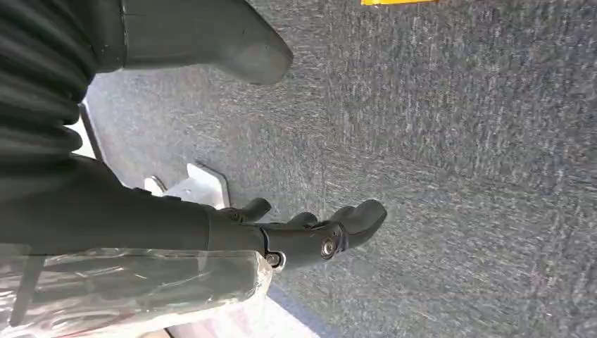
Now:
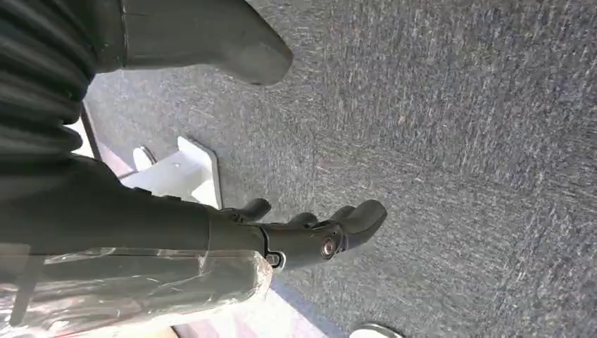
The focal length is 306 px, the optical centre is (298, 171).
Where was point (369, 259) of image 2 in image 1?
[388, 274]
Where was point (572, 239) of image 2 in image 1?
out of view
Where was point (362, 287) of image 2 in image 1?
[383, 304]
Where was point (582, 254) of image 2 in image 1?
out of view
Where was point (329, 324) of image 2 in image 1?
out of view
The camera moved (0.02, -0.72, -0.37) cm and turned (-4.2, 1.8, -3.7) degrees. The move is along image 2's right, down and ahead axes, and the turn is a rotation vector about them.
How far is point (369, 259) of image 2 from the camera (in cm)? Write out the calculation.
Match in image 1: (388, 274)
Lens distortion: small
With the camera's turn undone = (388, 274) rotated by (4.2, -1.8, 3.7) degrees = (370, 254)
Parallax in y = 254 - 259 = -5 px, too small to triangulate
Depth ~ 40.3 cm
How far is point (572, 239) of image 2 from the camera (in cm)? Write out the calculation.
Match in image 1: out of view, so can't triangulate
Depth ~ 25.3 cm
